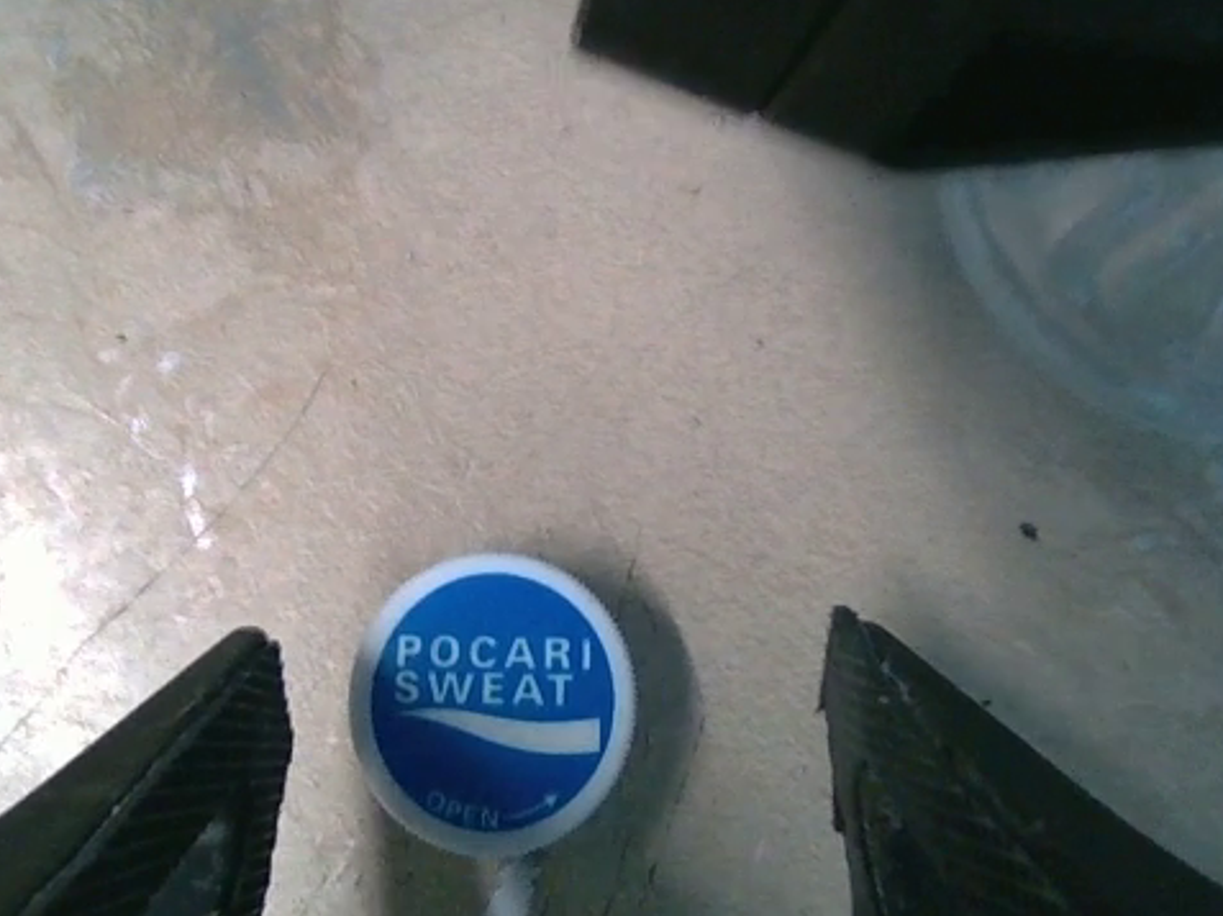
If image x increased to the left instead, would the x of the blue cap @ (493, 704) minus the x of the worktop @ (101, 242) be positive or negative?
Negative
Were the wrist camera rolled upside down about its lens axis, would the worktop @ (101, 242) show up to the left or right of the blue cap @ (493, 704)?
Right
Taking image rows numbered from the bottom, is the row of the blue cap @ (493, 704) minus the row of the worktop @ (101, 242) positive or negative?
Negative
